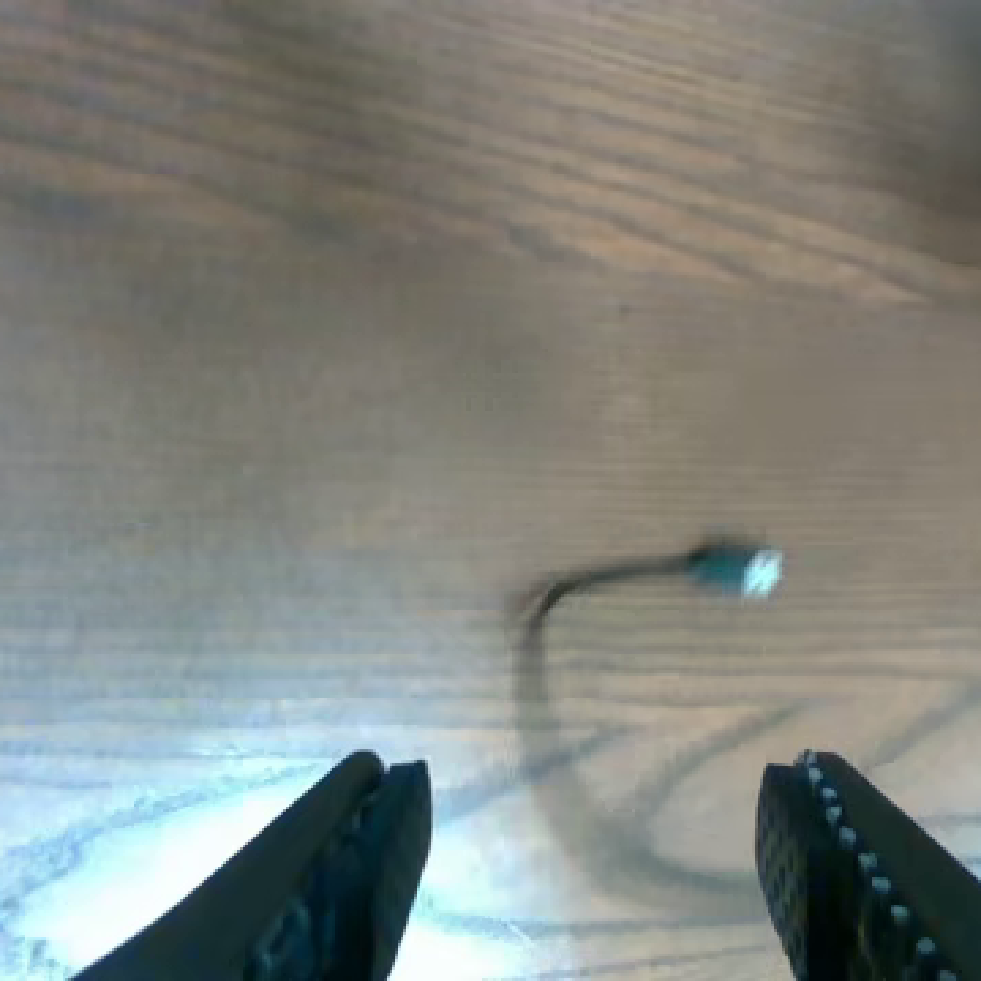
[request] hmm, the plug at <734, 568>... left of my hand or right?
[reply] right
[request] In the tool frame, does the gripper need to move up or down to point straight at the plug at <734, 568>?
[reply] down
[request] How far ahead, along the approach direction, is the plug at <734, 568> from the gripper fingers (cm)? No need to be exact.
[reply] 24 cm
